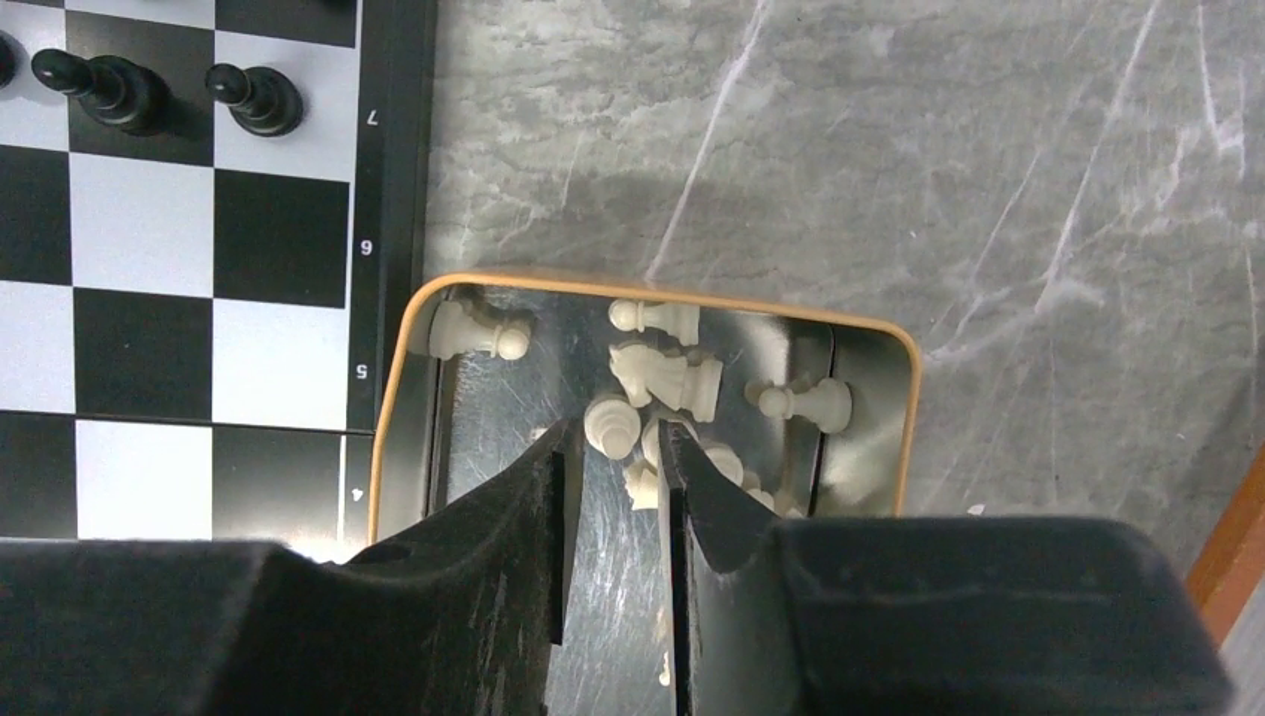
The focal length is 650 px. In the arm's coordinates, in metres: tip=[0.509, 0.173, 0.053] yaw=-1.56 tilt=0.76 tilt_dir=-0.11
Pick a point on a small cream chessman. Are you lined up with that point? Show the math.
Small cream chessman: at (634, 313)
Going straight down, the gripper lands at: (610, 403)
Offset right in the picture ≈ 0.007 m
Offset up in the picture ≈ 0.026 m
Picture right, in the arm's axes = (cos(yaw), sin(yaw)) = (cos(-1.56), sin(-1.56)) = (0.011, -1.000)
Picture up, in the arm's axes = (-sin(yaw), cos(yaw)) = (1.000, 0.011)
Move = offset right * picture right + offset up * picture up = 0.007 * (0.011, -1.000) + 0.026 * (1.000, 0.011) = (0.026, -0.007) m
New position = tip + move = (0.509, 0.173) + (0.026, -0.007) = (0.535, 0.166) m
Distance to move = sqrt(0.026^2 + (-0.007)^2) = 0.027 m
Lined up (within 0.02 m)? 0.027 >= 0.02, so no
